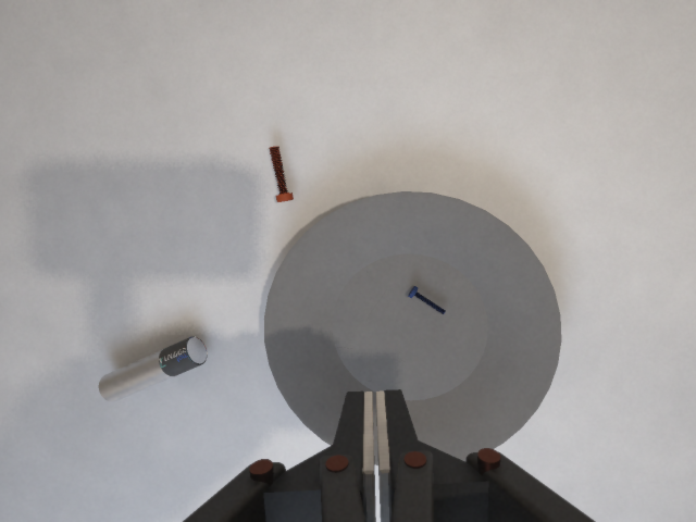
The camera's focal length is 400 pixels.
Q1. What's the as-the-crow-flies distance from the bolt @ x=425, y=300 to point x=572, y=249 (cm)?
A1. The distance is about 8.6 cm.

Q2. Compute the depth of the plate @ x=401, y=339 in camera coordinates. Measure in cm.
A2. About 23.6 cm from the camera.

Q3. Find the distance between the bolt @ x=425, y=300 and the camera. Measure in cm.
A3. 22.4 cm or so.

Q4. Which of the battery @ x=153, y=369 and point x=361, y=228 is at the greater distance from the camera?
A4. I'd go with the battery @ x=153, y=369.

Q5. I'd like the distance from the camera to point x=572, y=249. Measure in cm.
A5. Estimated at 21.3 cm.

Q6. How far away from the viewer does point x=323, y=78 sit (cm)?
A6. Approximately 21.7 cm.

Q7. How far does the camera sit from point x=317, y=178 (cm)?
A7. That's 22.9 cm.

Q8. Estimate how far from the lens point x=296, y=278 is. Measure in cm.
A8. Maybe 22.6 cm.

